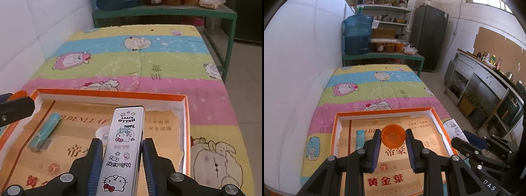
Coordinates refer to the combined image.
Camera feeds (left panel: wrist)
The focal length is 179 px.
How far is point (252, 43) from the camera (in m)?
1.599
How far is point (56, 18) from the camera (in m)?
0.592
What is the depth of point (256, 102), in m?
0.962
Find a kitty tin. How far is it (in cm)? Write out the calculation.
Position in the image: (123, 151)
Opposite edges: (104, 152), (139, 156)
Apparent span = sqrt((139 - 104)**2 + (156 - 152)**2) = 35 px
Physical span ~ 2.4 cm
Distance from the camera = focal length * physical span / apparent span = 179 * 2.4 / 35 = 12.3 cm
